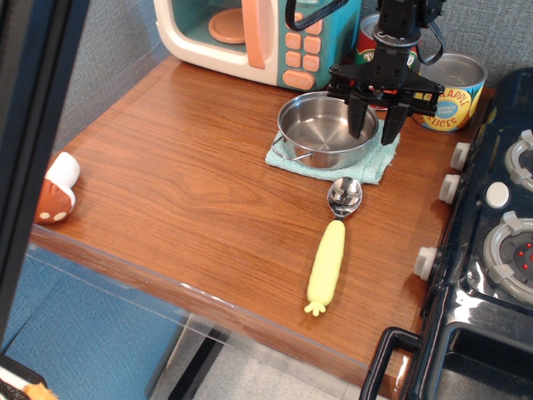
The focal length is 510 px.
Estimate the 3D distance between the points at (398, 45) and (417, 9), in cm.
3.0
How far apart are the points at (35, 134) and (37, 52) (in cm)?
2.6
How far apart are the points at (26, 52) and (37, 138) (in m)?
0.028
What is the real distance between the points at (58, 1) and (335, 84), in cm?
35.5
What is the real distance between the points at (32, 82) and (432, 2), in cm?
33.6
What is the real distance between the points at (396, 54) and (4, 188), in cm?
35.1
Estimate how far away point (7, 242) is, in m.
0.167
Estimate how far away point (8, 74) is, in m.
0.146
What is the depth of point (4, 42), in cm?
14.6
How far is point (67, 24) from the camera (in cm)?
15.3
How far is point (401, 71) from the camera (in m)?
0.436
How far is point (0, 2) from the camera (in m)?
0.146
